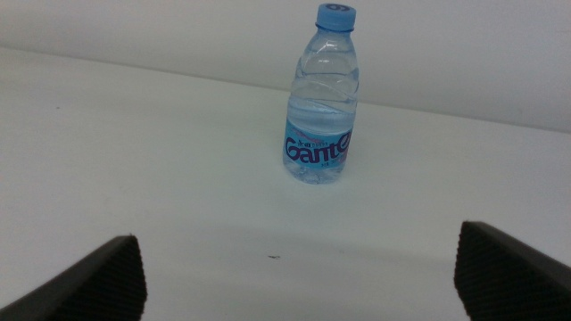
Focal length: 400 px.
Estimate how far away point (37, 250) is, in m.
0.297
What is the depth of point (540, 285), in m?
0.084
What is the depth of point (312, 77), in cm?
33.6
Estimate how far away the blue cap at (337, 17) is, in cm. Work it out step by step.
Actual size ≈ 2.9 cm
Edges: (317, 14), (354, 20)
Size in pixels = √((354 - 317)² + (20 - 14)²) = 37 px
Depth = focal length · actual size / size in pixels = 400 · 2.9 / 37 = 31.4 cm
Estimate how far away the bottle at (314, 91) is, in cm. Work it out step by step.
Actual size ≈ 5.7 cm
Edges: (291, 89), (356, 97)
Size in pixels = √((356 - 291)² + (97 - 89)²) = 65 px
Depth = focal length · actual size / size in pixels = 400 · 5.7 / 65 = 35.1 cm
